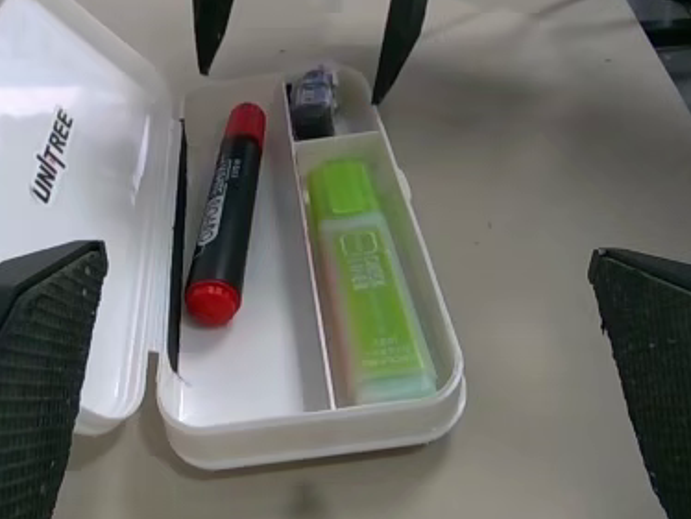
If I'm looking through this camera, how far away is the point at (193, 353), in centimeters? No need to be exact.
23 cm
How much distance separates the camera from the point at (169, 503), in centimeters? No need to be exact.
20 cm
Estimate depth: the point at (63, 82). Give it in centimeters. No need to be exact.
26 cm
